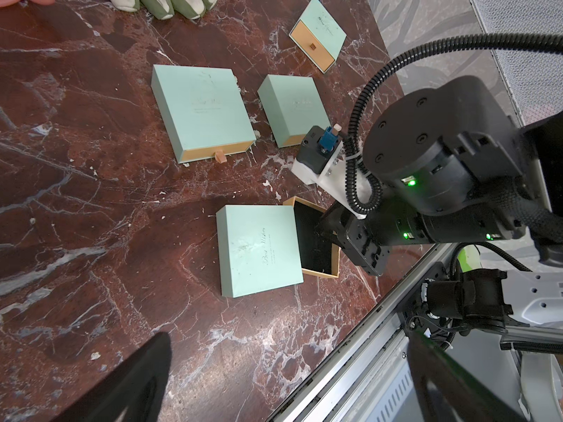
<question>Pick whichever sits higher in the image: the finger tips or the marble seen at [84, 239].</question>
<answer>In the image, the marble seen at [84, 239] appears higher than the finger tips.</answer>
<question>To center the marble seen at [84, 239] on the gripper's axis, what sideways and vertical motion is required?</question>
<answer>To center the marble seen at [84, 239] on the tool axis, the gripper moves 7.3 inches left and 1.2 inches down.</answer>
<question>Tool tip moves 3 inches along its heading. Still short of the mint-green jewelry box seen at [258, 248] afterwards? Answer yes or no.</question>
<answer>Yes.</answer>
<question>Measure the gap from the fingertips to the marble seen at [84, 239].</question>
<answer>Something like 8.8 inches.</answer>
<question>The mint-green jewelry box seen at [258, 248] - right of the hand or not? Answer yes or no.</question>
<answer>No.</answer>
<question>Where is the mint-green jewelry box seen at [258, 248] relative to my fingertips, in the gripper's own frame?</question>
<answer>Move 1.3 inches left, 2.8 inches down and 6.3 inches forward.</answer>
